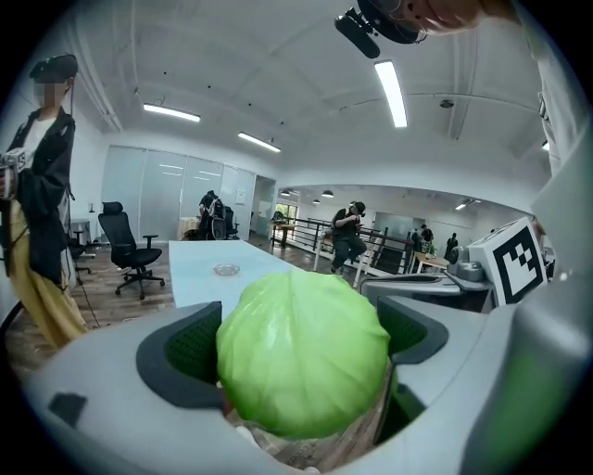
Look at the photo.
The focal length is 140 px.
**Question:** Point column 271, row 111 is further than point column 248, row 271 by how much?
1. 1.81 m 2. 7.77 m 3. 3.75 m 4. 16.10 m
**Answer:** 1.

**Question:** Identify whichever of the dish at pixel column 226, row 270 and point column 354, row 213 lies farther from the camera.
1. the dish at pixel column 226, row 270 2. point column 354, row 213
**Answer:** 2.

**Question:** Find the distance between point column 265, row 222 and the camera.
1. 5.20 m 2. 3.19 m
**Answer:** 1.

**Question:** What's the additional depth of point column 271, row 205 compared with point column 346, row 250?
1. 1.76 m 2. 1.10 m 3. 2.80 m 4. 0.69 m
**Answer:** 3.

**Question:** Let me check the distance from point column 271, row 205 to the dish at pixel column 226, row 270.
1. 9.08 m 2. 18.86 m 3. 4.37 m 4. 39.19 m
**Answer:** 3.

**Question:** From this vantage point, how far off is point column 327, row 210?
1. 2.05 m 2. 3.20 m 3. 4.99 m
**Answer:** 3.

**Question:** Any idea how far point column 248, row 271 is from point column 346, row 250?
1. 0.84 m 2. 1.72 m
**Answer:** 2.

